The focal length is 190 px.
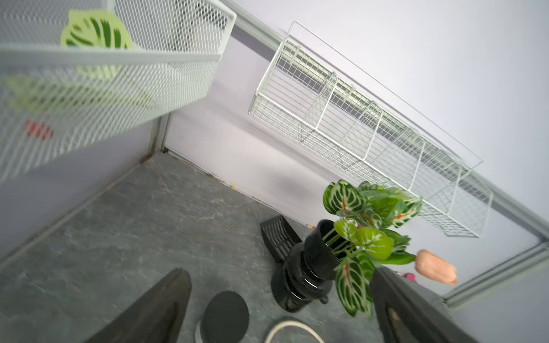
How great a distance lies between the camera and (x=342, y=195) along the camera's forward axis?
0.315 meters

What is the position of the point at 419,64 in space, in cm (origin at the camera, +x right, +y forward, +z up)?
(31.9, 42.9, 21.9)

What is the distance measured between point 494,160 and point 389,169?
26.3 centimetres

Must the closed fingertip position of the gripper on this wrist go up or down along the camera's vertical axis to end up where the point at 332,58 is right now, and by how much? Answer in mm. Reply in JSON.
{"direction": "up", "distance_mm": 285}

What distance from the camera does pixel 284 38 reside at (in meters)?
0.417

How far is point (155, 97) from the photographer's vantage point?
173 mm

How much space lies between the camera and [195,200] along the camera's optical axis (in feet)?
1.604

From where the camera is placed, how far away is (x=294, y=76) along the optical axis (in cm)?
46.1

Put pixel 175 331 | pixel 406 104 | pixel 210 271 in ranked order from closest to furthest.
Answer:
pixel 175 331 → pixel 210 271 → pixel 406 104

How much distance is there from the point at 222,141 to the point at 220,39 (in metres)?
0.339

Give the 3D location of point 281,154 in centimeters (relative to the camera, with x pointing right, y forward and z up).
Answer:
(1.4, 56.8, 4.1)

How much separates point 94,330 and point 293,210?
0.503 metres

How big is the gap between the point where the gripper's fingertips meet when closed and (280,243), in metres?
0.454

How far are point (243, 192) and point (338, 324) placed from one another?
40.7 centimetres

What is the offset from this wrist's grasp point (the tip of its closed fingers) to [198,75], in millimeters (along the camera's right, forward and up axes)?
(-89, 124, 150)

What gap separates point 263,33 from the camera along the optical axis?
1.358 ft

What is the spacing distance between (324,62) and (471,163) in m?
0.476

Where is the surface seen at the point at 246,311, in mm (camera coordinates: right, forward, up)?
(-48, 308, -214)

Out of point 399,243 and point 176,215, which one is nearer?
point 399,243

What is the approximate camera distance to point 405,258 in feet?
0.922

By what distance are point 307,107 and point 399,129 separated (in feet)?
0.787

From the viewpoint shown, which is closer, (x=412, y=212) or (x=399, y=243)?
(x=399, y=243)

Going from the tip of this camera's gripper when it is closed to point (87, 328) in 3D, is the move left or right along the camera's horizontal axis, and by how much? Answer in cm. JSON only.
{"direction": "left", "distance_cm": 24.9}

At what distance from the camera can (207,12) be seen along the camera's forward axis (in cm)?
23.2

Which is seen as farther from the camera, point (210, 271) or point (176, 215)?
point (176, 215)

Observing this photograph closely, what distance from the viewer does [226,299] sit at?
30.6cm

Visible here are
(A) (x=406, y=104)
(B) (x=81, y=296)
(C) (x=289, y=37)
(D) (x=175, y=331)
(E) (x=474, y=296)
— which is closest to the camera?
(D) (x=175, y=331)
